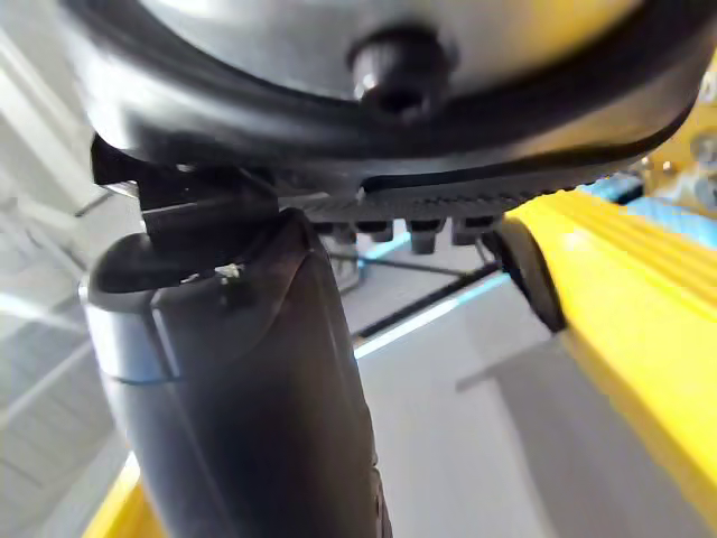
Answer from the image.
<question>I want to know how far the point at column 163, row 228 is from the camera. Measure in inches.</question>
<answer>2.6 in</answer>
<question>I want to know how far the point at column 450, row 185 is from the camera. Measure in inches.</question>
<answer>2.7 in</answer>
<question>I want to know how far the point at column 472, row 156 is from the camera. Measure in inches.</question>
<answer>2.4 in</answer>
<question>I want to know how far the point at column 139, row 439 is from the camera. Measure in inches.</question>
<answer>2.6 in</answer>
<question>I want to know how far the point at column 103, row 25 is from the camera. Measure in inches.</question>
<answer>1.9 in</answer>
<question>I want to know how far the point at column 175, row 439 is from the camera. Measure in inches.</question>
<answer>2.5 in</answer>
